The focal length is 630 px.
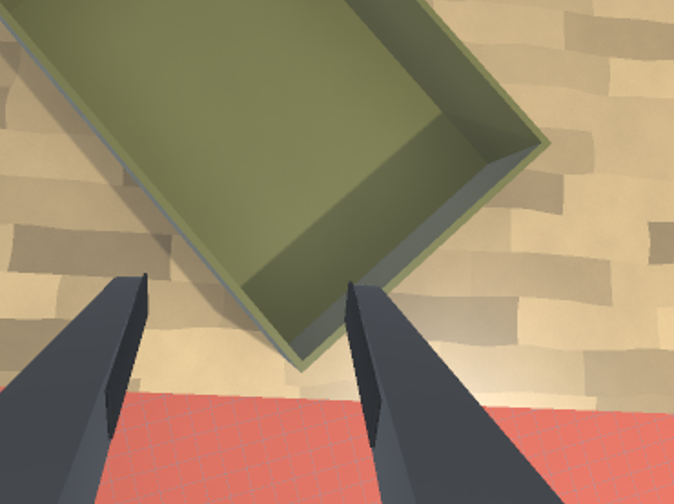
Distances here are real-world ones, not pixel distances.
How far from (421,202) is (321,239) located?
5.1 cm

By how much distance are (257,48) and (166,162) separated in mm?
69

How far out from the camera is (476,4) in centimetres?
31.4

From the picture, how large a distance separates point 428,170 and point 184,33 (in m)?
0.13

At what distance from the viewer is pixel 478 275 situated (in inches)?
12.10

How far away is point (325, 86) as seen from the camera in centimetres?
29.2

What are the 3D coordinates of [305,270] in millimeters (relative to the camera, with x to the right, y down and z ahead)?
(-15, 7, 286)

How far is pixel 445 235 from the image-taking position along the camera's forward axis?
0.823 ft

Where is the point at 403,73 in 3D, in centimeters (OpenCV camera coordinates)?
(3.2, -8.6, 30.1)

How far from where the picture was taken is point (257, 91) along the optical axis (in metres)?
0.28

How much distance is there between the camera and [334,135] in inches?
11.49

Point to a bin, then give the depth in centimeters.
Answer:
[255, 66], 28.5 centimeters

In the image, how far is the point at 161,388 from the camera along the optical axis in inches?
10.74

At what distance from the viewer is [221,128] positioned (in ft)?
0.92
